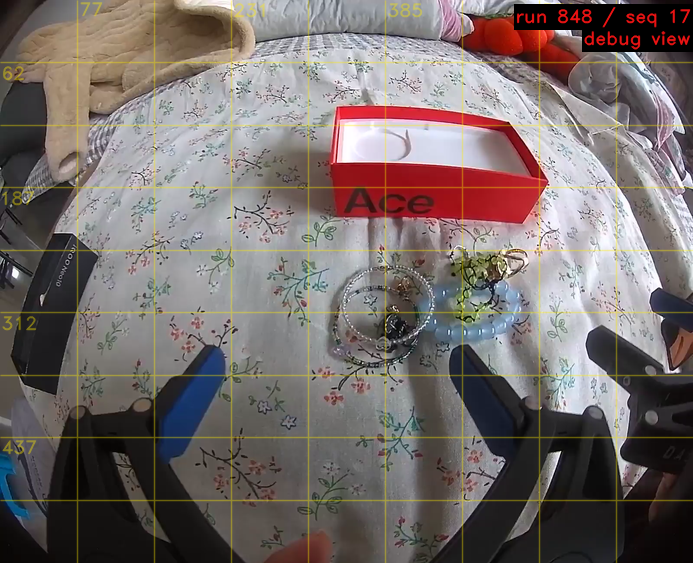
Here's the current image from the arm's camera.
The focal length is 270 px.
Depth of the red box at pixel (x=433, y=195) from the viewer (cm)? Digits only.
18.9
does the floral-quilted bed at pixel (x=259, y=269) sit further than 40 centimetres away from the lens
no
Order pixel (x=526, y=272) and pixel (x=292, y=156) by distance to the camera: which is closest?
pixel (x=526, y=272)
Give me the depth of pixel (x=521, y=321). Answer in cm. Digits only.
16.2
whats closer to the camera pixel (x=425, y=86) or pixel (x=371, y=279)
pixel (x=371, y=279)
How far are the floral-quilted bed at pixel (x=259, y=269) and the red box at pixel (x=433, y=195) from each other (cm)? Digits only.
14.6
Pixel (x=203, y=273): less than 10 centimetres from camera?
no
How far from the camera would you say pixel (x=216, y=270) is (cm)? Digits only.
20.2
